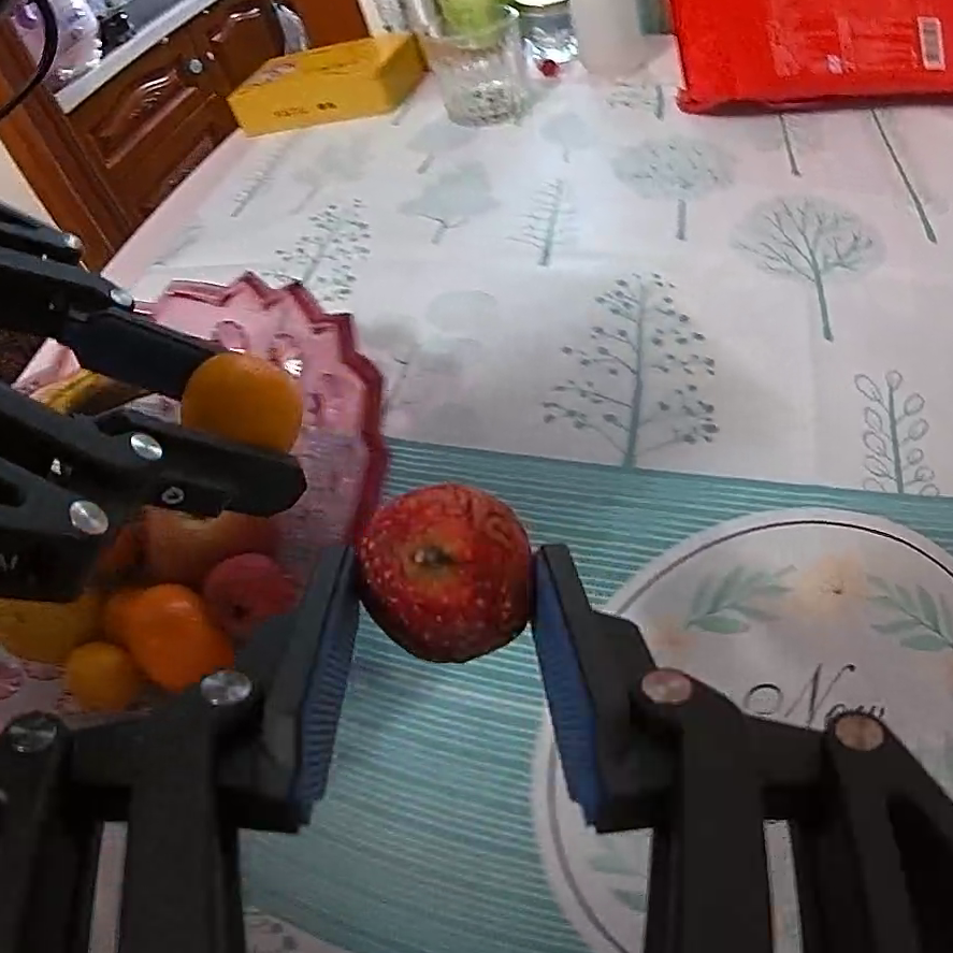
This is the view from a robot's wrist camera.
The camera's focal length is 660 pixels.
Estimate the width of the wrinkled red apple seen at [443, 554]: is it below 1.3 cm? Reply YES or NO.
NO.
Which is it in the photo: is the wrinkled red apple seen at [443, 554] to the left or to the right of the orange seen at [246, 400]?
right
The orange seen at [246, 400] is the goal: which vertical direction on screen gets the wrinkled red apple seen at [443, 554] there?
up
would the wrinkled red apple seen at [443, 554] travel farther from the camera or closer to it on its way to the orange seen at [246, 400]?
farther
